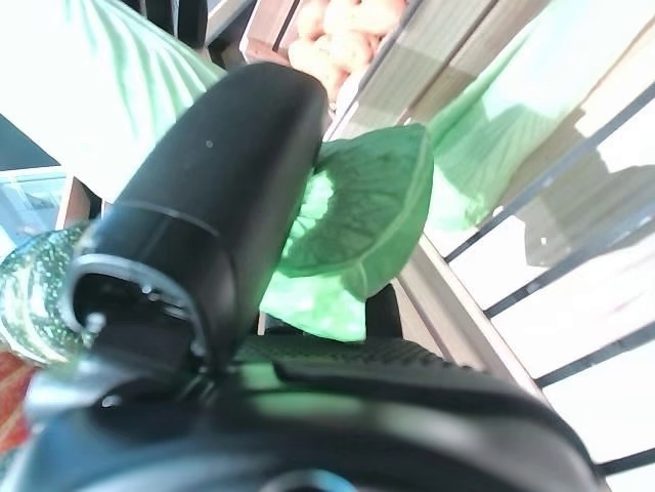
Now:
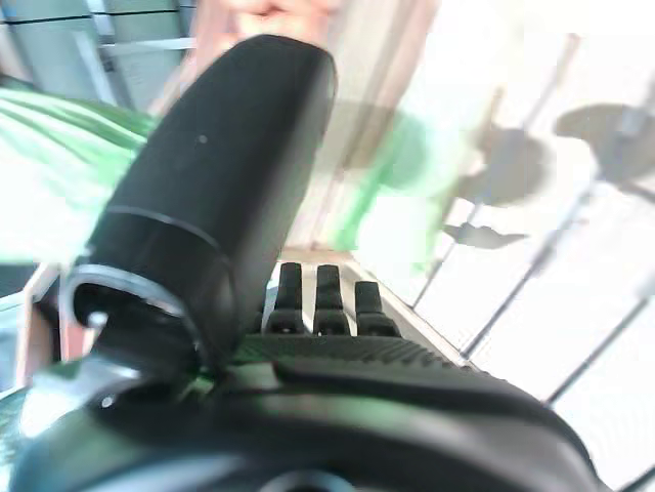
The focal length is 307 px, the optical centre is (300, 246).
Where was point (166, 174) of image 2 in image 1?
on the gripper
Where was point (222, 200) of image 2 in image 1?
on the gripper
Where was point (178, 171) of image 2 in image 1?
on the gripper
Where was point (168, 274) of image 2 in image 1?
on the gripper
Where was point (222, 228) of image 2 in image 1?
on the gripper
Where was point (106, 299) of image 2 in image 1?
on the gripper
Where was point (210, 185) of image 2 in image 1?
on the gripper
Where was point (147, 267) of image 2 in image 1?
on the gripper
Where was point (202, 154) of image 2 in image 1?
on the gripper
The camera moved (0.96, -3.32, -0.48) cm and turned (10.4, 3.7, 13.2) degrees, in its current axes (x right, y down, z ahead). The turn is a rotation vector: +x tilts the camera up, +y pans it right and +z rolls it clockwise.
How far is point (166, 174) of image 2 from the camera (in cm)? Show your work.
Match in image 1: it moves with the camera, so can't triangulate
Estimated depth: about 5.9 cm
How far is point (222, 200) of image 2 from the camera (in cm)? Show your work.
Match in image 1: it moves with the camera, so can't triangulate
Estimated depth: about 6.0 cm
